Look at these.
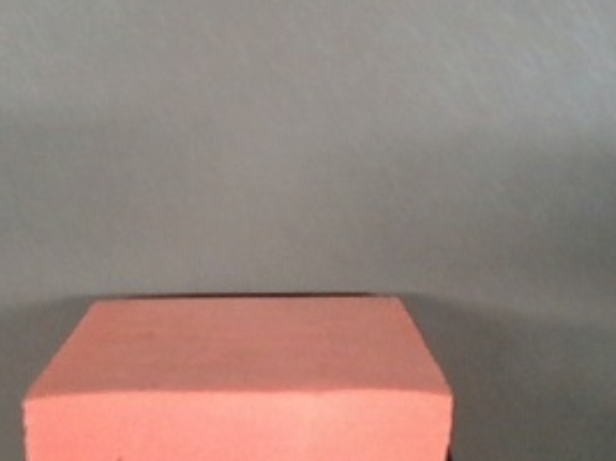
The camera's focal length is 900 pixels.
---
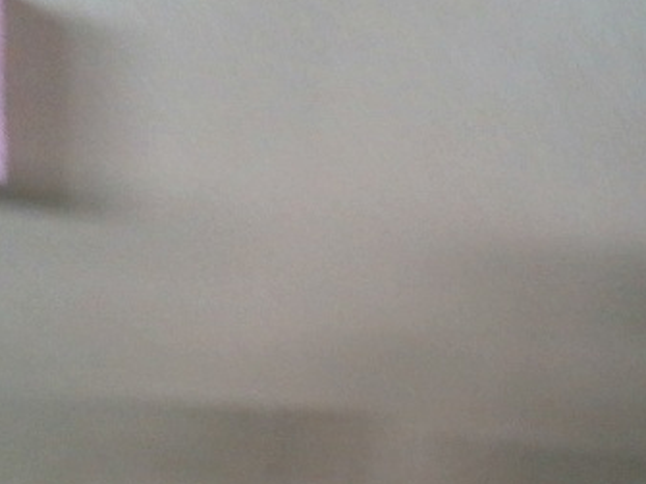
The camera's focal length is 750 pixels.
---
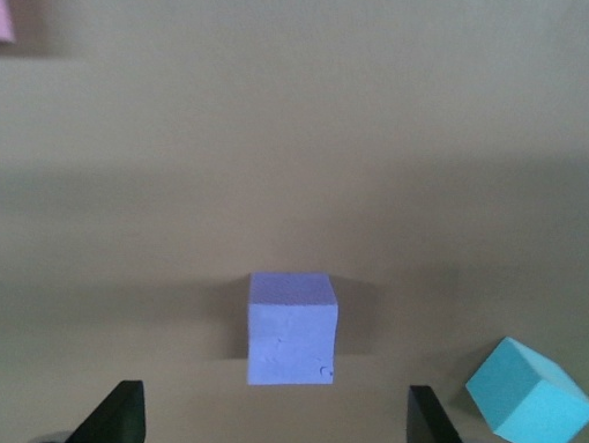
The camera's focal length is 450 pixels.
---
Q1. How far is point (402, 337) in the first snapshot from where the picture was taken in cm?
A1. The depth is 15.3 centimetres.

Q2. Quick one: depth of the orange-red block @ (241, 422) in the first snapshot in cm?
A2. Somewhere near 12.5 centimetres.

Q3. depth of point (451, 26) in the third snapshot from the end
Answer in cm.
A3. The camera is 18.7 centimetres from point (451, 26) in the third snapshot from the end.

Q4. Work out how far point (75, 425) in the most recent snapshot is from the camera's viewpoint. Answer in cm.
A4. Estimated at 37.8 centimetres.

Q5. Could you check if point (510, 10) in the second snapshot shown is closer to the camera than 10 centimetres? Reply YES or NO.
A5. NO

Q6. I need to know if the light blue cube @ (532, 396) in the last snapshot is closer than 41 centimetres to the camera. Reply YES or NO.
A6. YES

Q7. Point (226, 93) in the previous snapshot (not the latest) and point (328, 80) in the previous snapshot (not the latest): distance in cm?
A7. The distance is about 3.3 centimetres.

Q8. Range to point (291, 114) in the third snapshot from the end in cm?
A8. The depth is 18.8 centimetres.

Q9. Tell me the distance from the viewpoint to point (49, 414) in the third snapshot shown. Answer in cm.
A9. I'd estimate 37.4 centimetres.

